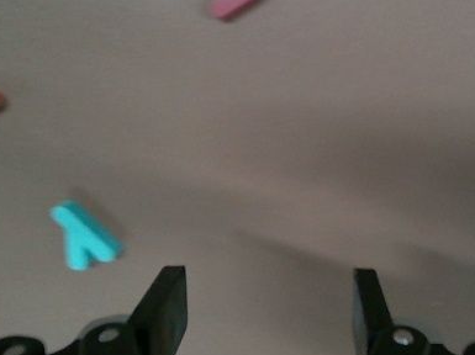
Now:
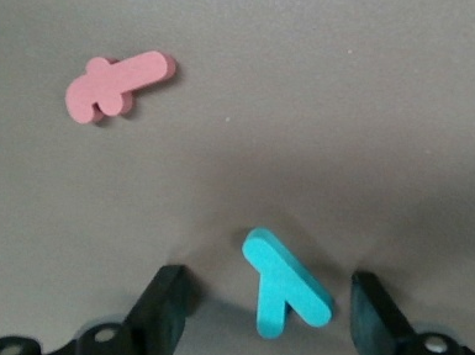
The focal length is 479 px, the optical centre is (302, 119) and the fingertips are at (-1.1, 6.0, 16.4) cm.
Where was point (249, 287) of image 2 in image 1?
[57, 238]
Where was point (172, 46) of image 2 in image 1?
out of view
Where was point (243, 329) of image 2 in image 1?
[57, 265]
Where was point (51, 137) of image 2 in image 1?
out of view
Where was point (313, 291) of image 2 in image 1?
[102, 239]
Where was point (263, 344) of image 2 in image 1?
[77, 275]
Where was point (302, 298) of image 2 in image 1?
[95, 244]
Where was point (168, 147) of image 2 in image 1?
[3, 150]
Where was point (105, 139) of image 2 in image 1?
out of view
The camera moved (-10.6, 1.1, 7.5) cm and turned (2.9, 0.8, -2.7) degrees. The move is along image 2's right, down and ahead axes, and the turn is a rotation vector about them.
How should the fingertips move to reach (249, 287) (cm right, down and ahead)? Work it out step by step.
In image 1: (57, 238)
Lens distortion: small
Without the rotation = (57, 238) rotated by (-2.9, -0.8, 2.7) degrees = (39, 253)
Shift in x = 39 − 249 = -210 px
Pixels from centre = 39 − 302 = -263 px
Depth = (focal length × move right − pixels from centre × move ahead) / shift = (479 × (-10.6) − (-263) × 7.5) / (-210) = (-5077.4 − (-1972.5)) / (-210) = -3104.9 / (-210) = 14.8 cm
Right of the camera = (x − centre x) × depth / focal length = (249 − 302) × 14.8 / 479 = -1.6 cm
Down from the camera = (y − centre y) × depth / focal length = (287 − 119) × 14.8 / 479 = 5.2 cm
From the fingertips = (right, down, depth) − fingertips = (-1.6, 5.2, 14.8) − (-1.1, 6.0, 16.4) = (-0.5, -0.8, -1.6) cm
Between the fingers? yes
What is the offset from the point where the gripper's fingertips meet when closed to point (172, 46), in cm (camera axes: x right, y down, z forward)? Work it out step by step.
In image 1: out of view, so can't triangulate
Estimated depth ≈ 14.4 cm
Right of the camera = (x − centre x) × depth / focal length = (172 − 302) × 14.4 / 479 = -3.9 cm
Down from the camera = (y − centre y) × depth / focal length = (46 − 119) × 14.4 / 479 = -2.2 cm
From the fingertips = (right, down, depth) − fingertips = (-3.9, -2.2, 14.4) − (-1.1, 6.0, 16.4) = (-2.8, -8.2, -2.0) cm
Between the fingers? no
